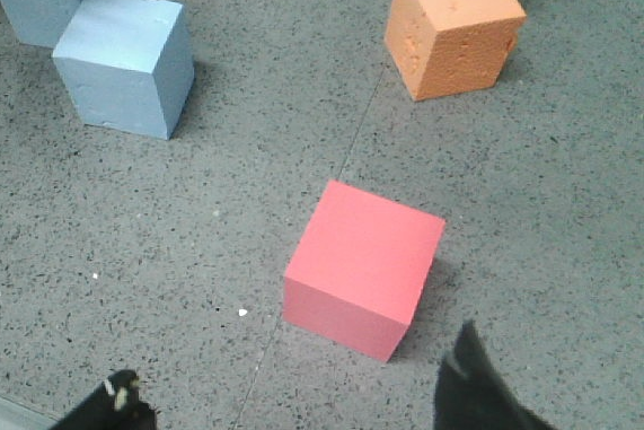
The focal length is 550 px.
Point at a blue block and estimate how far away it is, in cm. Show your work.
Location: (121, 55)
Opposite edges: (54, 50), (193, 74)
Size in pixels = sqrt((193 - 54)^2 + (74 - 50)^2) = 141 px
Physical size: about 9.1 cm
Depth = focal length * physical size / size in pixels = 550 * 9.1 / 141 = 35.5 cm
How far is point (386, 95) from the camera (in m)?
0.389
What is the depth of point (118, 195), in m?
0.348
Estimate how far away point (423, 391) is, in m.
0.293
